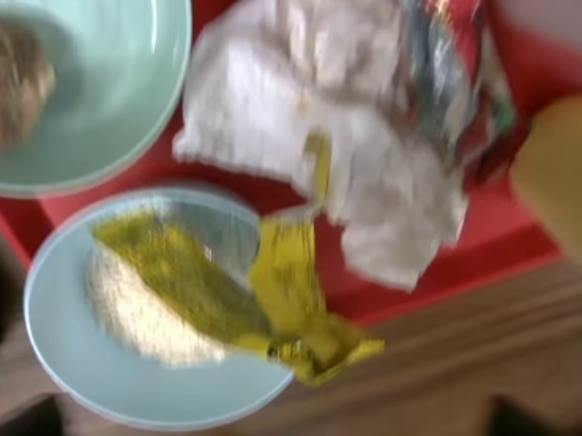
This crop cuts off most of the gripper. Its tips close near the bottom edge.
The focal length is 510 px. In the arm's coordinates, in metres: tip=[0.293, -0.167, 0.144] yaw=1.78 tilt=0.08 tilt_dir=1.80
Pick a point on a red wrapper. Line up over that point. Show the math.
Red wrapper: at (445, 32)
Going straight down, the gripper lands at: (253, 165)
Offset right in the picture ≈ 0.058 m
Offset up in the picture ≈ 0.060 m
Picture right, in the arm's axes = (cos(yaw), sin(yaw)) = (cos(1.78), sin(1.78)) = (-0.208, 0.978)
Picture up, in the arm's axes = (-sin(yaw), cos(yaw)) = (-0.978, -0.208)
Move = offset right × picture right + offset up × picture up = 0.058 × (-0.208, 0.978) + 0.060 × (-0.978, -0.208) = (-0.071, 0.044) m
Target = tip + move = (0.293, -0.167) + (-0.071, 0.044) = (0.222, -0.123) m
Distance to move = √((-0.071)² + 0.044²) = 0.084 m
Lined up before moving (within 0.02 m)? 0.084 ≥ 0.02, so no
